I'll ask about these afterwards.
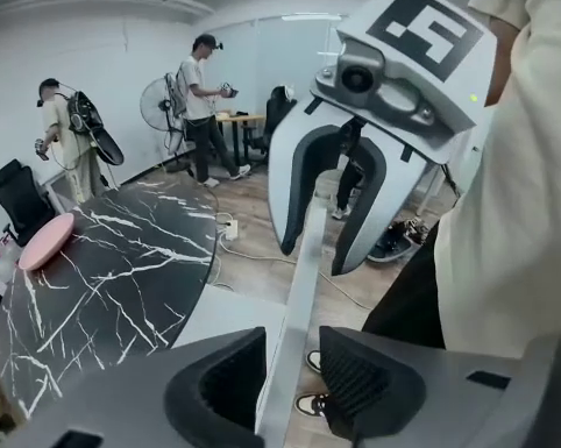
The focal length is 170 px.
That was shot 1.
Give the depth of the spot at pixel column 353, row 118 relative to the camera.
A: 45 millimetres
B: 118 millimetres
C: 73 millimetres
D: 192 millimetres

B

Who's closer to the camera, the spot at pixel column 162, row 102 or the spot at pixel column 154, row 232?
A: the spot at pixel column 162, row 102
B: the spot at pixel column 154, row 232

B

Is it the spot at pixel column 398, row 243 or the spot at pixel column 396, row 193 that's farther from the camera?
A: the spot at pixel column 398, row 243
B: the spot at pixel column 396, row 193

A

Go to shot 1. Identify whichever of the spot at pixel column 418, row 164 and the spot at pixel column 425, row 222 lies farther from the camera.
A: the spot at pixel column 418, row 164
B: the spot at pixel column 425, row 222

B

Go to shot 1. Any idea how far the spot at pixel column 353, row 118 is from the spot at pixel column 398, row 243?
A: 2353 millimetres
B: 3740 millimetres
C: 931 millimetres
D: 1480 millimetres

D

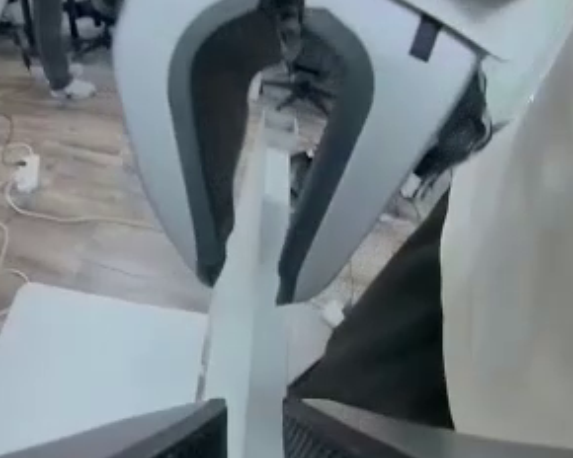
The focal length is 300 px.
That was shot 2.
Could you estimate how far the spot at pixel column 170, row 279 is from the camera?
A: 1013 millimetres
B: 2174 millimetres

A

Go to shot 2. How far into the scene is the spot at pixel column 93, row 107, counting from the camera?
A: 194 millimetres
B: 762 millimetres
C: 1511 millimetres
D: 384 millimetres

C

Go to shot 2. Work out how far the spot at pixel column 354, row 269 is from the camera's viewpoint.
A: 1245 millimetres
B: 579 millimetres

A

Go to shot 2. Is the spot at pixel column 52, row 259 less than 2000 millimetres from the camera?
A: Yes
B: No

A

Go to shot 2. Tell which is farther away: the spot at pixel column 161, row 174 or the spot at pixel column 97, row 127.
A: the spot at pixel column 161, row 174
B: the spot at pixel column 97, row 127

B

